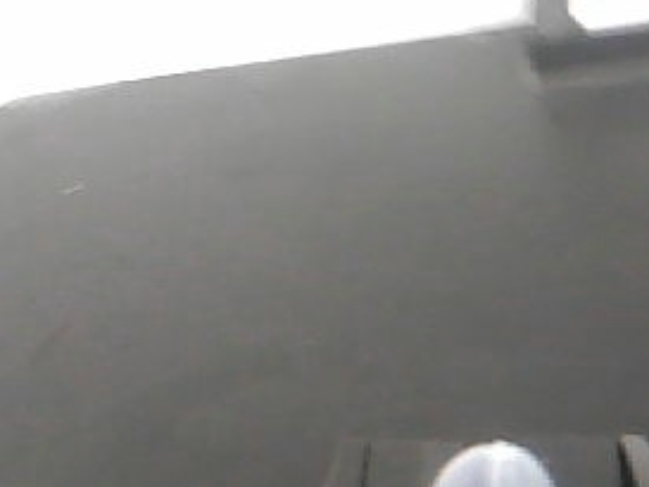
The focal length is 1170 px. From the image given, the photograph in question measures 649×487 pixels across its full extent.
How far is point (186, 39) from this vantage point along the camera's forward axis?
2.639ft

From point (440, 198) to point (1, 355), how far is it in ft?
0.72

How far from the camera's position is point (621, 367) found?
1.370ft

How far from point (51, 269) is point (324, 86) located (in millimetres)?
199

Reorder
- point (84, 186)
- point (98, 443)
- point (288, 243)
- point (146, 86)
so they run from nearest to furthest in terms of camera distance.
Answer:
point (98, 443)
point (288, 243)
point (84, 186)
point (146, 86)

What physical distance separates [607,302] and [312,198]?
0.662ft

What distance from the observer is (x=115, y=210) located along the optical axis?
0.68m

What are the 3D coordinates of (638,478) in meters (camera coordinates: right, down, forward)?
(0.029, 0.022, 0.106)

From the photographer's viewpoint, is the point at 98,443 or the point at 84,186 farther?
the point at 84,186

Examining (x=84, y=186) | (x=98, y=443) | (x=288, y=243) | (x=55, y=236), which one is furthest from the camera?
(x=84, y=186)

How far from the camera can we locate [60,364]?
1.815 ft

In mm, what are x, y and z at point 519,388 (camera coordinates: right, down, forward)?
(72, 54, 428)

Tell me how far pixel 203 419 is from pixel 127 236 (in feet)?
0.61

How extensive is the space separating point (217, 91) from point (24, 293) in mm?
211

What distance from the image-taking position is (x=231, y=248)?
59.4cm

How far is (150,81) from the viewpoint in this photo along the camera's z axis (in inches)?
32.68

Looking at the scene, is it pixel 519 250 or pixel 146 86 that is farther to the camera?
pixel 146 86

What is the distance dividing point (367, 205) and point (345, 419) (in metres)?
0.16

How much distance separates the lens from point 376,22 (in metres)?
0.75

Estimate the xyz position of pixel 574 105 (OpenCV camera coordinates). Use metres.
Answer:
(0.130, -0.072, 0.601)

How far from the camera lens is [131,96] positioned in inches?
32.15

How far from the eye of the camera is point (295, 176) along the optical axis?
636 mm
